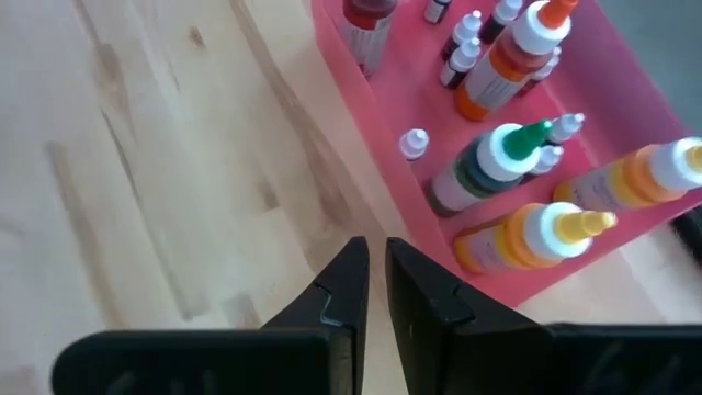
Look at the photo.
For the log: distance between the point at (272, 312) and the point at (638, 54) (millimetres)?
approx. 392 mm
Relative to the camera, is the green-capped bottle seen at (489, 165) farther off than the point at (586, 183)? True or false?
false
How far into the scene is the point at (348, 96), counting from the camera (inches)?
approx. 10.6 in
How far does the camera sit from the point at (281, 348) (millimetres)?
approx. 35 mm
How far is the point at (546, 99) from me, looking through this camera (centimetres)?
approx. 30.3 cm
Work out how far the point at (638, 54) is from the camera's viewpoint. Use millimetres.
approx. 327 mm
